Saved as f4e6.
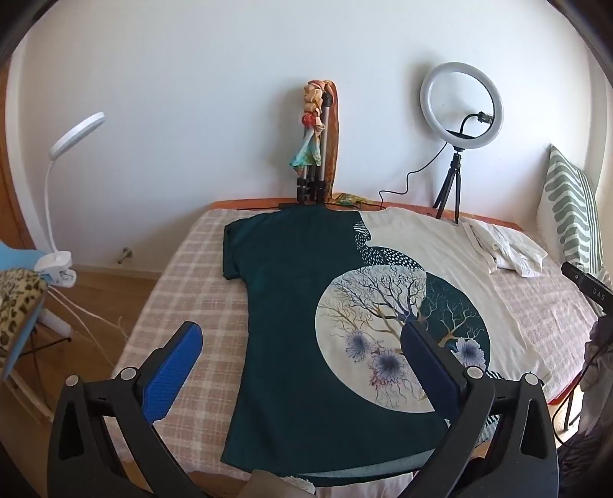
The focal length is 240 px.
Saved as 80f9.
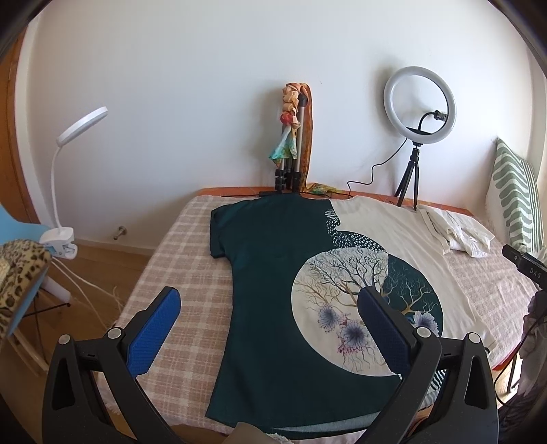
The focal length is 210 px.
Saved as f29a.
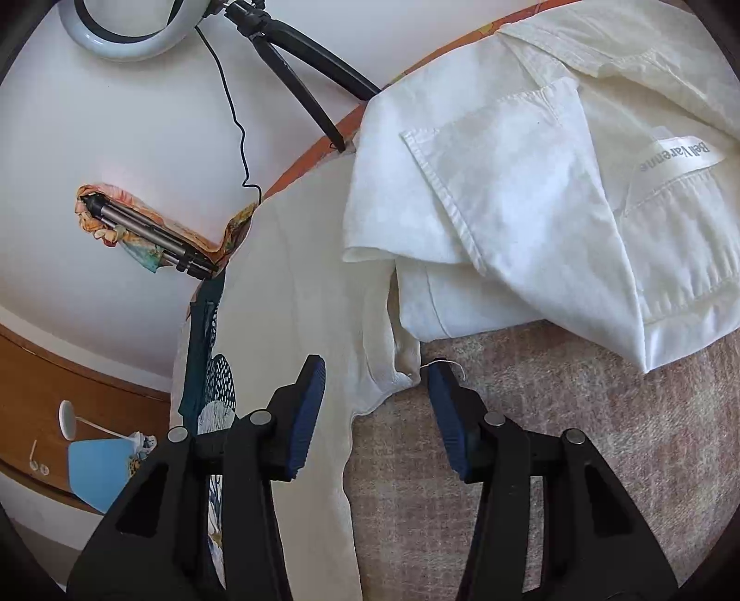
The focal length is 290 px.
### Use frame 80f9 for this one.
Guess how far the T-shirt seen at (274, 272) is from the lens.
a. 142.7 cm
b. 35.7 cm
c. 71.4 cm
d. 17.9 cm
b

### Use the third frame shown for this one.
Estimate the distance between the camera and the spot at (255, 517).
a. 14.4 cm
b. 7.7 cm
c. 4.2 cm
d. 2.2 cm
c

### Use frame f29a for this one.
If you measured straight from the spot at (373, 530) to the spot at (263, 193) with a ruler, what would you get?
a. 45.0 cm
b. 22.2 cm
a

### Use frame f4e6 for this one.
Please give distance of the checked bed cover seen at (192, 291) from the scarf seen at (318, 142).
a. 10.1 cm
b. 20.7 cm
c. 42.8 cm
c

